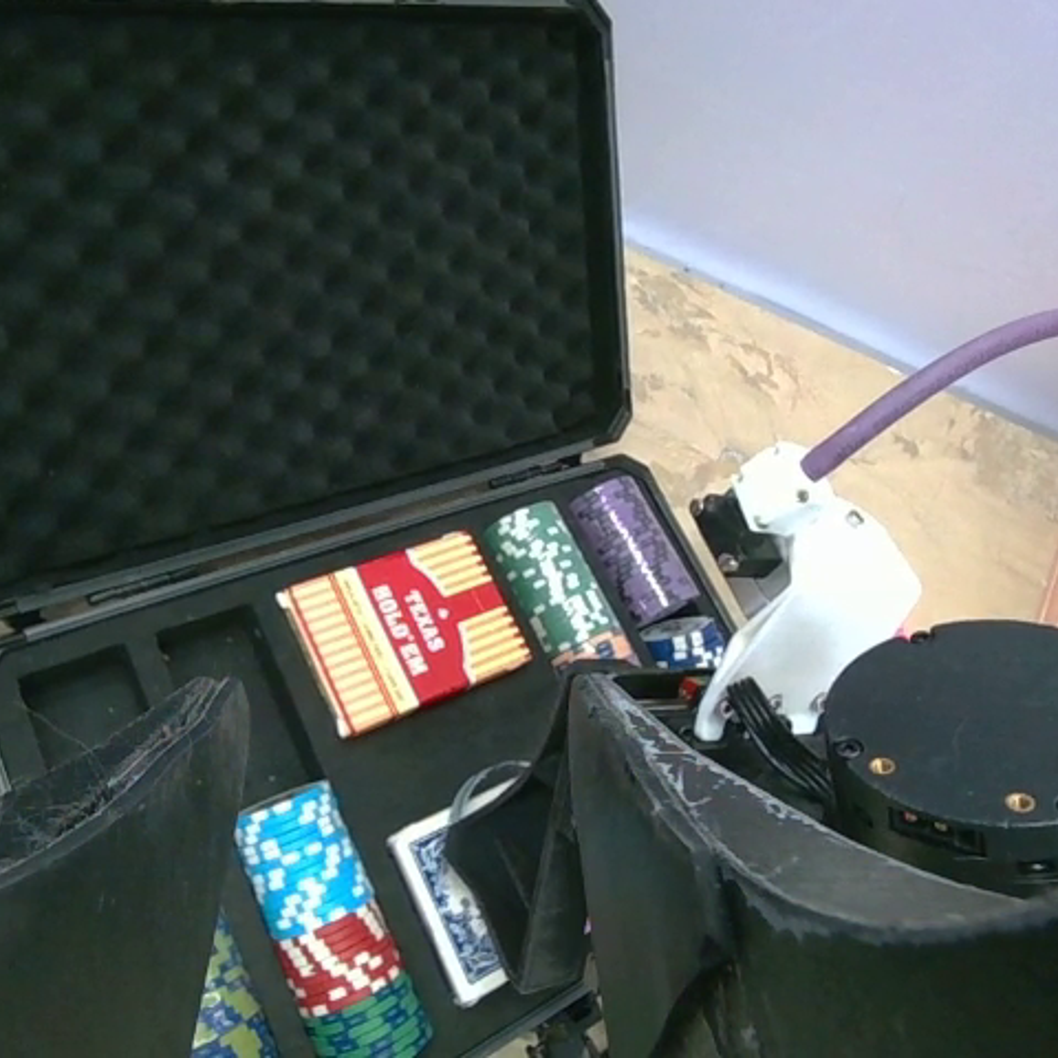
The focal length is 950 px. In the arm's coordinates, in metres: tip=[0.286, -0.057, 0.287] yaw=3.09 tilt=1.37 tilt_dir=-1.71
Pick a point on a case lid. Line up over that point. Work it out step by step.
Case lid: at (223, 236)
Going straight down, the gripper lands at: (183, 925)
Gap right in the image ≈ -0.033 m, after correcting for the viewing angle (in raw pixels, the point is right of the landing spot)
Gap up in the image ≈ 0.243 m
Image right, in the arm's axes = (cos(yaw), sin(yaw)) = (cos(3.09), sin(3.09)) = (-0.999, 0.052)
Image up, in the arm's axes = (-sin(yaw), cos(yaw)) = (-0.052, -0.999)
Move = gap right * image right + gap up * image up = -0.033 * (-0.999, 0.052) + 0.243 * (-0.052, -0.999) = (0.020, -0.244) m
New position = tip + move = (0.286, -0.057) + (0.020, -0.244) = (0.306, -0.301) m
Distance to move = sqrt(0.020^2 + (-0.244)^2) = 0.245 m
Lined up to begin with (within 0.02 m)? 0.245 >= 0.02, so no
